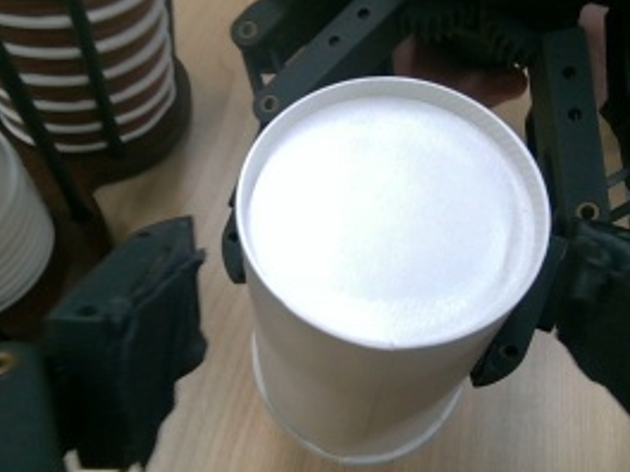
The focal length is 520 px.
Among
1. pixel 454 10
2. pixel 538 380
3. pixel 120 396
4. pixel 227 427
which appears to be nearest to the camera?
pixel 120 396

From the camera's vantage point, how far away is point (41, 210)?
0.703 feet

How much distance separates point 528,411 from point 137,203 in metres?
0.207

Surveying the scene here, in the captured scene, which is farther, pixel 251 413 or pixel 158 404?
pixel 251 413

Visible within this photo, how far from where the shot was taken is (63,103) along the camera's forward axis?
224mm

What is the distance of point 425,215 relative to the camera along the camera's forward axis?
83mm

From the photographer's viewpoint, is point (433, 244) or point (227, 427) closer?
point (433, 244)

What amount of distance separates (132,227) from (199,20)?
157 mm

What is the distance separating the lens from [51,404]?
0.198 feet

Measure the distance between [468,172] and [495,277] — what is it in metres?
0.018

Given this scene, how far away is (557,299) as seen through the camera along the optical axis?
0.304 feet

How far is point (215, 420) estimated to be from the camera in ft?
0.687

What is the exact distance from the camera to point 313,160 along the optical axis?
8.7cm

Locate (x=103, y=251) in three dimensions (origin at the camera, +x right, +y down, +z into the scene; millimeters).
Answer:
(-94, 7, 231)

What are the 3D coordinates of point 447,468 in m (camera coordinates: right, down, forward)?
(0.055, 0.096, 0.211)

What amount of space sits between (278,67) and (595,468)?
0.687ft

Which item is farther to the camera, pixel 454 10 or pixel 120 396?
pixel 454 10

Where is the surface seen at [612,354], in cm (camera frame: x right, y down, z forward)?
(4.7, 1.9, 8.0)

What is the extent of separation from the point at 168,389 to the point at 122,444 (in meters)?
0.012

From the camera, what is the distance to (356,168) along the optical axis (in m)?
0.086

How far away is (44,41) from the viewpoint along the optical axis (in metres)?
0.196

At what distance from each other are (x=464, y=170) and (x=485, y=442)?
17.2 centimetres

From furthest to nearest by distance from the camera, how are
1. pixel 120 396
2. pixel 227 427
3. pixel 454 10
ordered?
pixel 227 427, pixel 454 10, pixel 120 396
